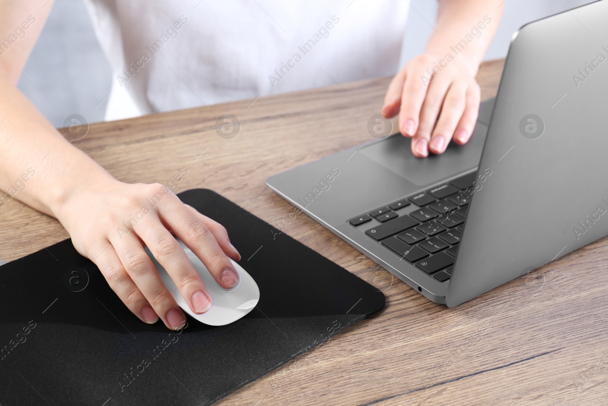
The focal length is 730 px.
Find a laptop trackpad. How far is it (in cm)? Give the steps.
Location: (431, 164)
Opposite edges: (363, 155), (484, 142)
Apparent size = √((484 − 363)² + (155 − 142)²) = 122 px
Real size ≈ 12.5 cm
Depth = focal length × real size / apparent size = 730 × 12.5 / 122 = 74.8 cm
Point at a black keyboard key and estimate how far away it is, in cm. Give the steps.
Location: (391, 228)
Opposite edges: (368, 235), (415, 220)
Apparent size = √((415 − 368)² + (235 − 220)²) = 49 px
Real size ≈ 4.3 cm
Depth = focal length × real size / apparent size = 730 × 4.3 / 49 = 64.1 cm
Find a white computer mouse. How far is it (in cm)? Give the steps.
Location: (219, 295)
Opposite edges: (146, 253), (252, 308)
Apparent size = √((252 − 146)² + (308 − 253)²) = 119 px
Real size ≈ 8.9 cm
Depth = focal length × real size / apparent size = 730 × 8.9 / 119 = 54.6 cm
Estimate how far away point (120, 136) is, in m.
0.805
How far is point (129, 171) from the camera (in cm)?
73.8
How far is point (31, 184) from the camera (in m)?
0.665
